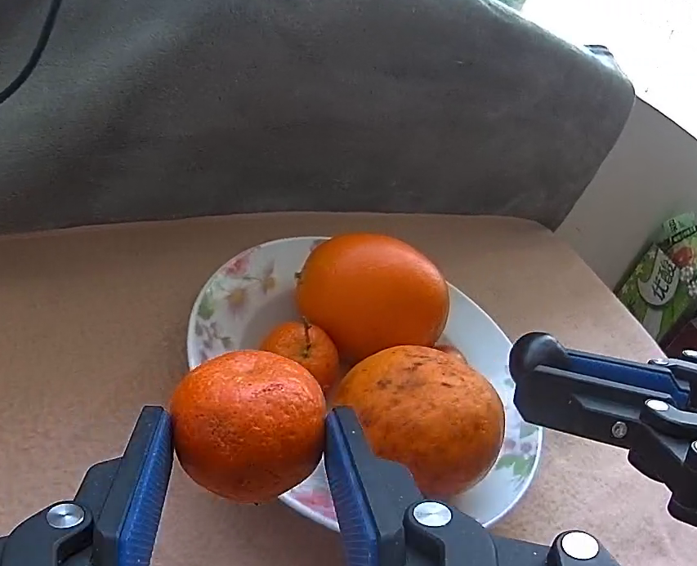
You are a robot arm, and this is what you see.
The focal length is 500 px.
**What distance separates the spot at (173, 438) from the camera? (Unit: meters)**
Close to 0.110 m.

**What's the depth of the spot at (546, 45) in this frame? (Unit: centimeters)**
About 33.5 cm from the camera.

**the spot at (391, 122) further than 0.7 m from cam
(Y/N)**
N

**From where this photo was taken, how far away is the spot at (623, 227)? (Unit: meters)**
Around 0.657 m.

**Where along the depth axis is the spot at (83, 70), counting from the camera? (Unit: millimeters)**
Maybe 185 mm.

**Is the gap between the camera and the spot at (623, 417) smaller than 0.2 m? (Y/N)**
Y

